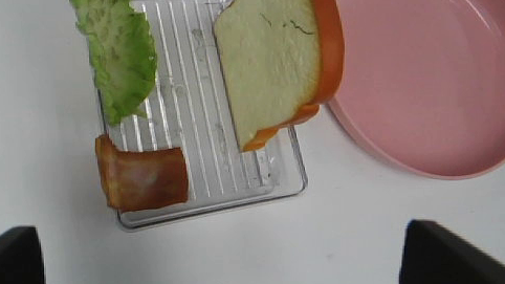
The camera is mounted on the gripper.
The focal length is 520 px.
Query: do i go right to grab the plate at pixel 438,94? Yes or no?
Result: yes
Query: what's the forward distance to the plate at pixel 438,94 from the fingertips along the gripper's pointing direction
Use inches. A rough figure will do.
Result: 13 in
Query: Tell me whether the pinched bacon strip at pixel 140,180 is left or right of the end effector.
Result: left
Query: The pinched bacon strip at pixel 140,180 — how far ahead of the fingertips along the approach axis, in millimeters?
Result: 234 mm
